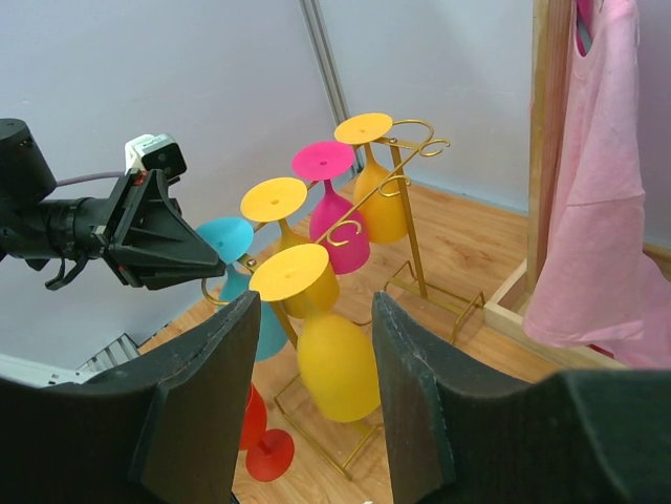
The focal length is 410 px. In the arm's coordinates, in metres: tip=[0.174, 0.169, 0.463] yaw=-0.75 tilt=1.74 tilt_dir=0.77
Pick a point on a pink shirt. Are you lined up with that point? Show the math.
Pink shirt: at (602, 294)
Where the gripper would land if it went straight down: below the picture
Error right in the picture ≈ 0.203 m
Error up in the picture ≈ 0.158 m
Picture right, in the arm's axes = (cos(yaw), sin(yaw)) = (cos(-0.75), sin(-0.75)) = (0.732, -0.682)
Picture up, in the arm's axes = (-sin(yaw), cos(yaw)) = (0.682, 0.732)
Move = error right * picture right + error up * picture up = 0.203 * (0.732, -0.682) + 0.158 * (0.682, 0.732) = (0.256, -0.023) m
New position = tip + move = (0.174, 0.169) + (0.256, -0.023) = (0.430, 0.146) m
Distance to move = sqrt(0.256^2 + (-0.023)^2) = 0.257 m
Lined up (within 0.02 m)? 0.257 >= 0.02, so no
